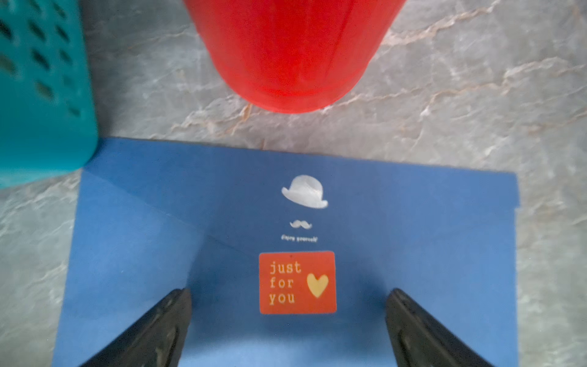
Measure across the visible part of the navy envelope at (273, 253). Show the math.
Physical span ≈ 21.9 cm
Edge pixels: (70, 252), (514, 255)
Span in the image = √((514 - 70)² + (255 - 252)²) = 444 px
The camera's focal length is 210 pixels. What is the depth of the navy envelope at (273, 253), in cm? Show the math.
Depth = focal length · physical span / span in the image = 210 · 21.9 / 444 = 10.4 cm
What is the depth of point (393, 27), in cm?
11.1
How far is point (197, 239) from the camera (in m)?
0.099
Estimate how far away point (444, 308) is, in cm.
10.1
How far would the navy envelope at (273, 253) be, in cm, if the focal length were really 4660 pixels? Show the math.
Depth = focal length · physical span / span in the image = 4660 · 21.9 / 444 = 229.9 cm
